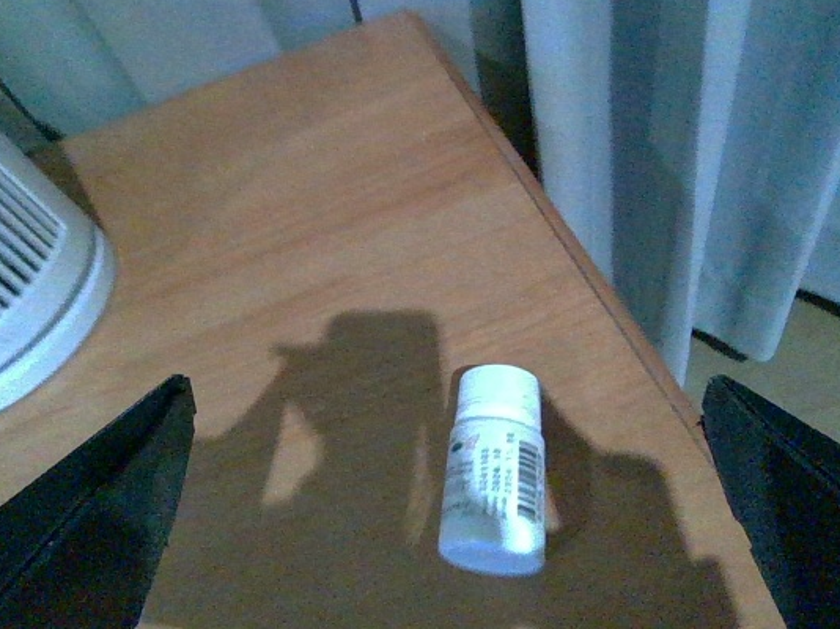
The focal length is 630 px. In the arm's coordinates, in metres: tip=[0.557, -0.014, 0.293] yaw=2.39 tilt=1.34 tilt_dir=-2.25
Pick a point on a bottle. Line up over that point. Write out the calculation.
Bottle: at (496, 485)
Going straight down, the gripper lands at: (532, 621)
Error right in the image ~ -0.003 m
Error up in the image ~ 0.026 m
Image right, in the arm's axes = (cos(yaw), sin(yaw)) = (cos(2.39), sin(2.39)) = (-0.731, 0.683)
Image up, in the arm's axes = (-sin(yaw), cos(yaw)) = (-0.683, -0.731)
Move = error right * image right + error up * image up = -0.003 * (-0.731, 0.683) + 0.026 * (-0.683, -0.731) = (-0.016, -0.021) m
Target = tip + move = (0.557, -0.014) + (-0.016, -0.021) = (0.541, -0.035) m
Length of the move = sqrt((-0.016)**2 + (-0.021)**2) = 0.026 m
Already lined up (within 0.02 m)? 0.026 >= 0.02, so no
